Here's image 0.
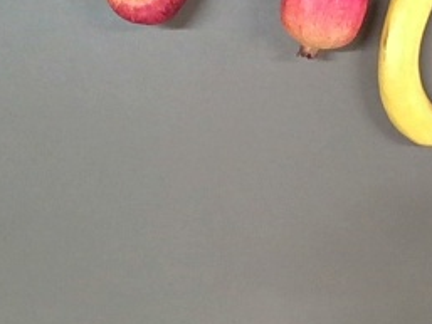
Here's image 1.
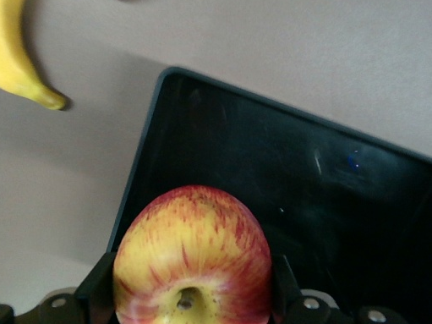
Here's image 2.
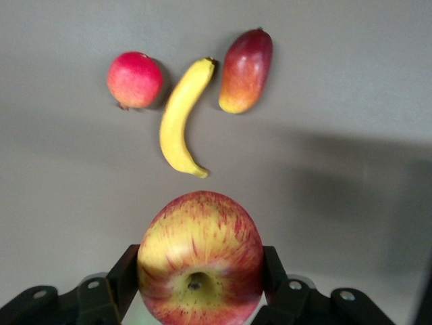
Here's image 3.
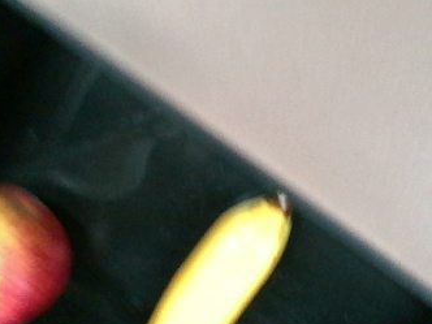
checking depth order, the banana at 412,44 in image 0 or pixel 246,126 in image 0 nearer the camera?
The banana at 412,44 in image 0
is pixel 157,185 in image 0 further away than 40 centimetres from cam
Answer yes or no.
Yes
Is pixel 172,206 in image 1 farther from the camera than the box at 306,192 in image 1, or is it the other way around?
The box at 306,192 in image 1
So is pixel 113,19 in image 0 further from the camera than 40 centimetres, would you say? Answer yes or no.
Yes
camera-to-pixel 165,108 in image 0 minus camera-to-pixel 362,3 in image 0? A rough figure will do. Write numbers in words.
Eleven centimetres
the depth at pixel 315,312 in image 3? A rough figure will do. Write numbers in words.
Twenty-eight centimetres
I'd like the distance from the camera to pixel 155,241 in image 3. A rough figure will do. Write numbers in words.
Twenty-nine centimetres
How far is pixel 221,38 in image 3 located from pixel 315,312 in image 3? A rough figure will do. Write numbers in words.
Sixteen centimetres
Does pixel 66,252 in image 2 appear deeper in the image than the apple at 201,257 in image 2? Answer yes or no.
Yes
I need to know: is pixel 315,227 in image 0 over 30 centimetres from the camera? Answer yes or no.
Yes
